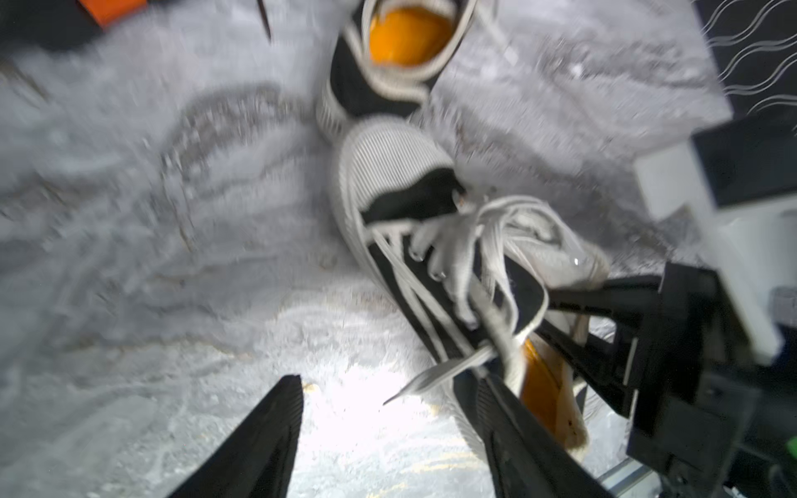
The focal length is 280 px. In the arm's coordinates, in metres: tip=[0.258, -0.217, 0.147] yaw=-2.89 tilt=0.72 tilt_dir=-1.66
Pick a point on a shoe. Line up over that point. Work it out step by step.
Shoe: pixel (466, 258)
Going straight down, the gripper lands at: (343, 338)
Gap right in the image ≈ 0.050 m
Gap up in the image ≈ 0.048 m
Image right, in the arm's axes = (cos(yaw), sin(yaw)) = (cos(-2.89), sin(-2.89)) = (-0.969, -0.249)
Image up, in the arm's axes = (-sin(yaw), cos(yaw)) = (0.249, -0.969)
Move = gap right × image right + gap up × image up = 0.050 × (-0.969, -0.249) + 0.048 × (0.249, -0.969) = (-0.036, -0.059) m
Target = tip + move = (0.258, -0.217) + (-0.036, -0.059) = (0.222, -0.276) m
Distance to move = √((-0.036)² + (-0.059)²) = 0.069 m
Lined up to begin with (within 0.02 m)? 0.069 ≥ 0.02, so no
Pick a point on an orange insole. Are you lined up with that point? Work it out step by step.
Orange insole: pixel (413, 33)
Going straight down, the gripper lands at: (343, 338)
Gap right in the image ≈ 0.041 m
Gap up in the image ≈ 0.221 m
Image right, in the arm's axes = (cos(yaw), sin(yaw)) = (cos(-2.89), sin(-2.89)) = (-0.969, -0.249)
Image up, in the arm's axes = (-sin(yaw), cos(yaw)) = (0.249, -0.969)
Move = gap right × image right + gap up × image up = 0.041 × (-0.969, -0.249) + 0.221 × (0.249, -0.969) = (0.015, -0.224) m
Target = tip + move = (0.258, -0.217) + (0.015, -0.224) = (0.273, -0.441) m
Distance to move = √(0.015² + (-0.224)²) = 0.225 m
Lined up (within 0.02 m)? 0.225 ≥ 0.02, so no
